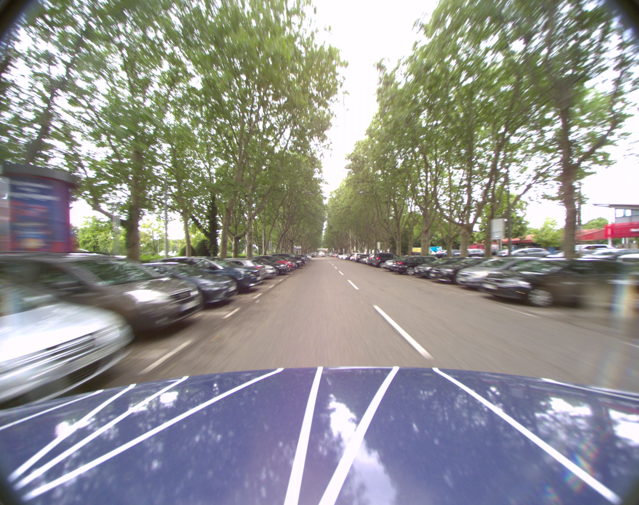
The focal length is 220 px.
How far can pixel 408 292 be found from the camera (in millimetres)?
9580

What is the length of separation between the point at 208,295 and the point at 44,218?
16.3 feet

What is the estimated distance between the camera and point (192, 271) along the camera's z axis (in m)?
7.85

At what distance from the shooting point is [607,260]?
16.0 m

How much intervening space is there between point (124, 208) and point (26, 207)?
15595 mm

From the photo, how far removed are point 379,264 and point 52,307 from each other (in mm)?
22649

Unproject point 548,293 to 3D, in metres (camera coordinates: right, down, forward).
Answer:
(6.56, 1.09, 6.46)

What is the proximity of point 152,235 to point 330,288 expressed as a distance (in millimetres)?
91581

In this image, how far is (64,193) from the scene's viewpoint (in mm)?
6686

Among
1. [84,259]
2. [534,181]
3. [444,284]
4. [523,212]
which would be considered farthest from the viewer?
[523,212]

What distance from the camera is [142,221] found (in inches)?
731

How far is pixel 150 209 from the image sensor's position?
21.8m

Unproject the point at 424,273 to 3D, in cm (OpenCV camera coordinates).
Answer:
(627, 112, 1352)

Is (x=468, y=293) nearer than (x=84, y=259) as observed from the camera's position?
No

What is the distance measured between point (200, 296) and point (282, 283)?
20.4 feet

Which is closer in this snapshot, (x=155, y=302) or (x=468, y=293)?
(x=155, y=302)

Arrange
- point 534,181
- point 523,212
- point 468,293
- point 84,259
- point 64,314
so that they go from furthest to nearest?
point 523,212, point 534,181, point 468,293, point 84,259, point 64,314

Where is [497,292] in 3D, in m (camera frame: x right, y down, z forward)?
(5.47, 1.16, 6.95)

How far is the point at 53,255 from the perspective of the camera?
21.1 ft

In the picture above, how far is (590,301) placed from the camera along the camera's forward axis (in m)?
6.15

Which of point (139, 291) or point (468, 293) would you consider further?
point (468, 293)

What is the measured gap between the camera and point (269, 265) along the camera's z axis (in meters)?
16.4

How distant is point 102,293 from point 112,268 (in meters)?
1.24
